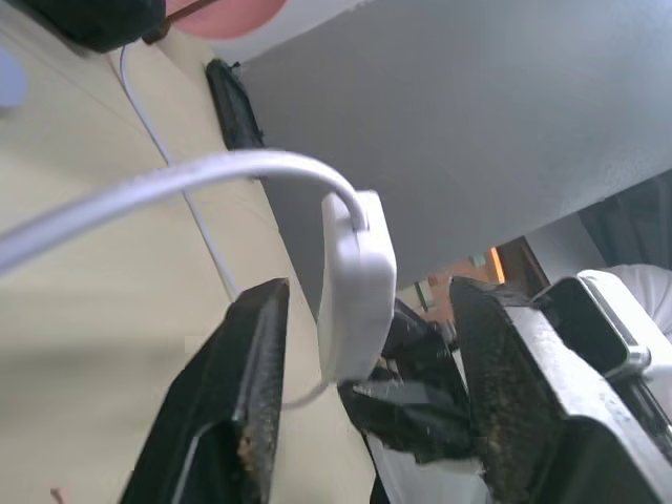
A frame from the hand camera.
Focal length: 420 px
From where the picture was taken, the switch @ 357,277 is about 0.086 meters away.
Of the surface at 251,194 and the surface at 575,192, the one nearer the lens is the surface at 251,194.
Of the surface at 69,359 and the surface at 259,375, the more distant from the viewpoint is the surface at 69,359.
